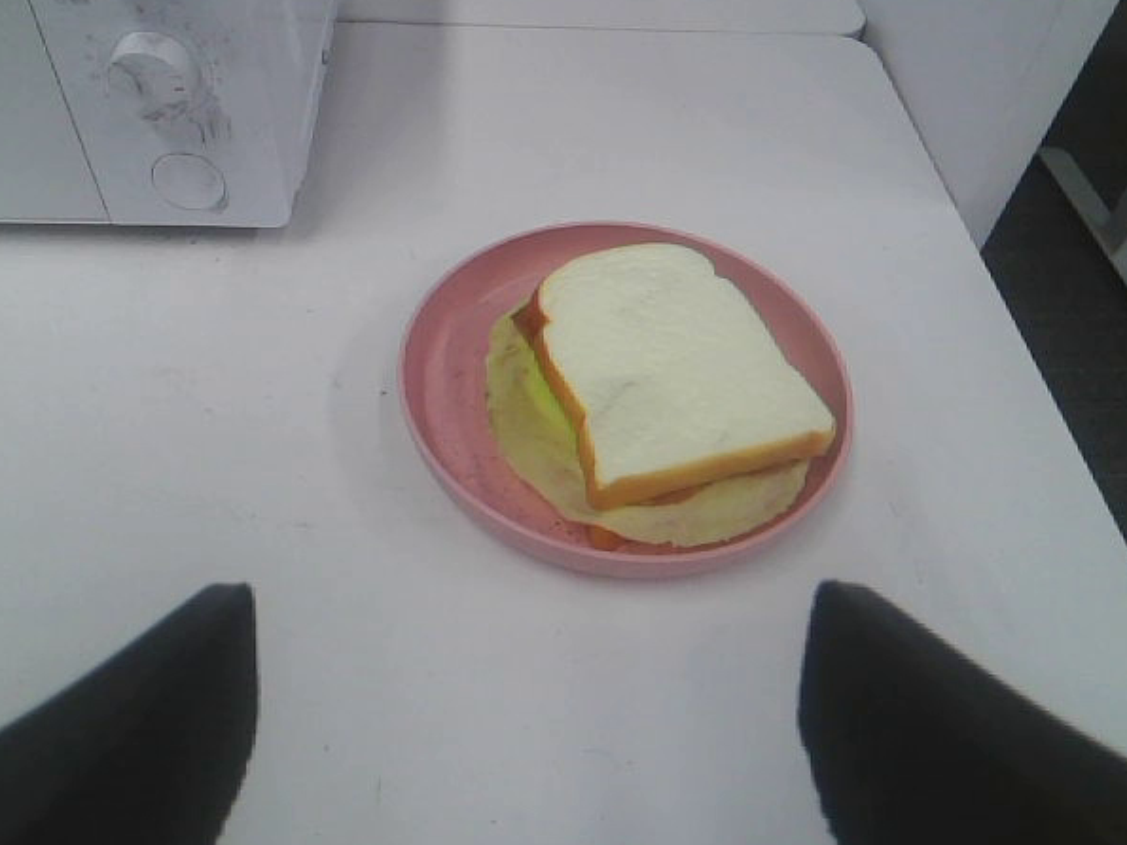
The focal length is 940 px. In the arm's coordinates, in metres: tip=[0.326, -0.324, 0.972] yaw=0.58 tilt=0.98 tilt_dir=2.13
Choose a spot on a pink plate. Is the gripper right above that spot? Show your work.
Pink plate: at (436, 376)
Spot straight below the gripper: below the picture
Error right in the picture ~ -0.030 m
Error up in the picture ~ 0.236 m
Picture right, in the arm's axes = (cos(yaw), sin(yaw)) = (cos(0.58), sin(0.58)) = (0.836, 0.548)
Picture up, in the arm's axes = (-sin(yaw), cos(yaw)) = (-0.548, 0.836)
Move = error right * picture right + error up * picture up = -0.030 * (0.836, 0.548) + 0.236 * (-0.548, 0.836) = (-0.154, 0.181) m
Goal = tip + move = (0.326, -0.324) + (-0.154, 0.181) = (0.172, -0.143) m
Length of the move = sqrt((-0.154)**2 + 0.181**2) = 0.238 m
Lined up (within 0.02 m)? 0.238 >= 0.02, so no
